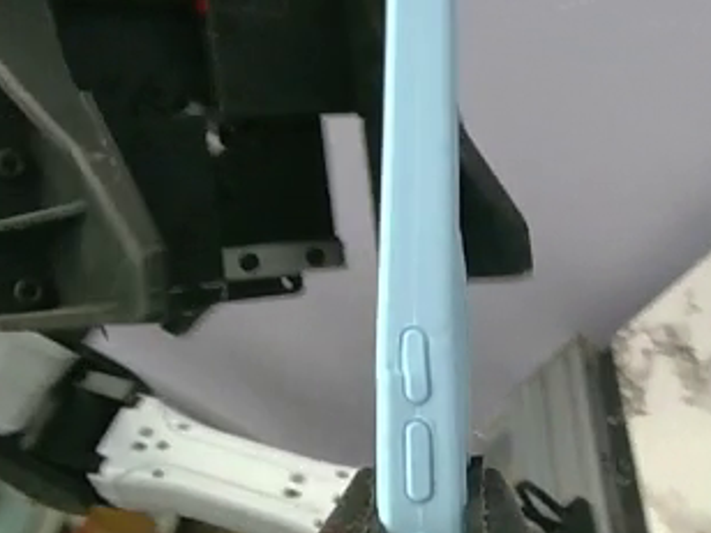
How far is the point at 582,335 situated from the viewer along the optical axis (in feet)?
2.62

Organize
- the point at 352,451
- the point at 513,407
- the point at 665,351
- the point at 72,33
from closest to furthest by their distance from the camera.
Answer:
the point at 72,33 → the point at 665,351 → the point at 513,407 → the point at 352,451

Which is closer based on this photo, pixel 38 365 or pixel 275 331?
pixel 38 365

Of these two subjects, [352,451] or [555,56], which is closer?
[555,56]

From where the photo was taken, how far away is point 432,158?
14.1 cm

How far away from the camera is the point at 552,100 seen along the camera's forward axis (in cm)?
69.1

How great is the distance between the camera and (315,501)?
1.729 feet

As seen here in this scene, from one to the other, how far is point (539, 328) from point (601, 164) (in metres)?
0.17

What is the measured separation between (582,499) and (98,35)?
51.0 centimetres

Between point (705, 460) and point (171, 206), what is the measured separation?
43.4 cm

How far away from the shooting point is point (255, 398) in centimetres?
87.6

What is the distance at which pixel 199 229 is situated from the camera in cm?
25.3

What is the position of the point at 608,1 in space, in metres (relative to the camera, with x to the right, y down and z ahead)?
(0.180, -0.189, 0.648)

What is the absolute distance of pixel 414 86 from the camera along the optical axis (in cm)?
14.8

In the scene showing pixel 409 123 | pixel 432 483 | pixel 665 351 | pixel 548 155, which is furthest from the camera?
pixel 548 155

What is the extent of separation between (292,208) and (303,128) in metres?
0.02

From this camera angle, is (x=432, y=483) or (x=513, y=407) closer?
(x=432, y=483)

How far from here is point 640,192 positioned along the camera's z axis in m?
0.72

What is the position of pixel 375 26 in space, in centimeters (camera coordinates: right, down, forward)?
(0.6, -6.5, 25.9)

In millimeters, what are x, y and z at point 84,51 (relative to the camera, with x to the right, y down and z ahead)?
(-70, -55, 254)

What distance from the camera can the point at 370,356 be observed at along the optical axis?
32.72 inches

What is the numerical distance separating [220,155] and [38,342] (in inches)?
10.02

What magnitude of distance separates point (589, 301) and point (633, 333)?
64 millimetres
